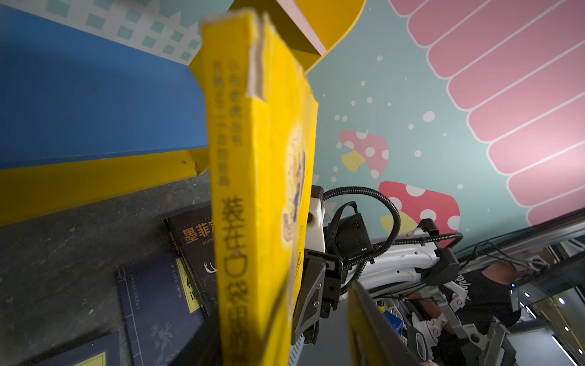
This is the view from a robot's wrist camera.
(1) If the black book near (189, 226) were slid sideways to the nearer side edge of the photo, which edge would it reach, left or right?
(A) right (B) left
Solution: B
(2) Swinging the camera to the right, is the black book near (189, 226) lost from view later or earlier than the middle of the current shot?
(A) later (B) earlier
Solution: B
